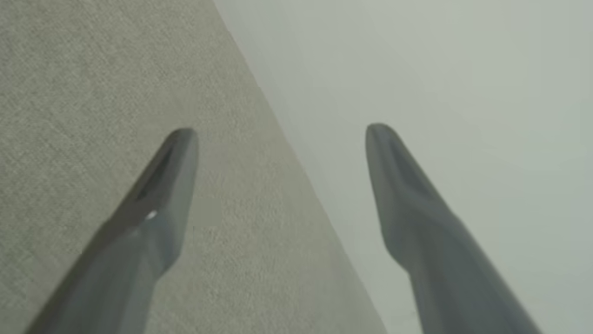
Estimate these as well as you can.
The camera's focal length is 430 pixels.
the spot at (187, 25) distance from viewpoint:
12.9in
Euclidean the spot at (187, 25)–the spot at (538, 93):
21.3in
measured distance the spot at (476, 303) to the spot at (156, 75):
9.9in
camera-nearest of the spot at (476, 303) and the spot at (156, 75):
The spot at (476, 303)
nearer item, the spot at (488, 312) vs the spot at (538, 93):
The spot at (488, 312)
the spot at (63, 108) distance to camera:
7.9in
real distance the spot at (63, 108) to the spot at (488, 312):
7.9in
